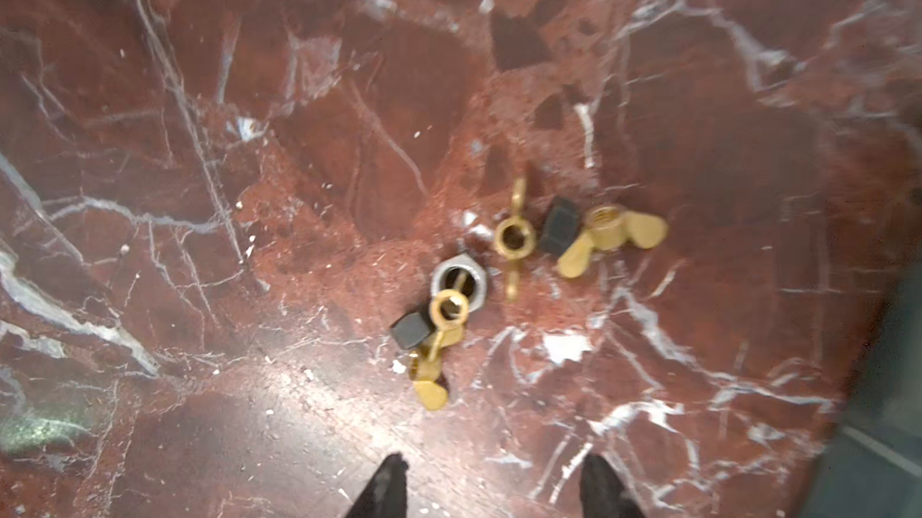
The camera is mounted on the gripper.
Along its own axes, the gripper should go toward the black hex nut at (561, 224) by 26mm to the right and 21mm up.
The black hex nut at (561, 224) lies ahead of the gripper tips, along the gripper axis, by 87mm.
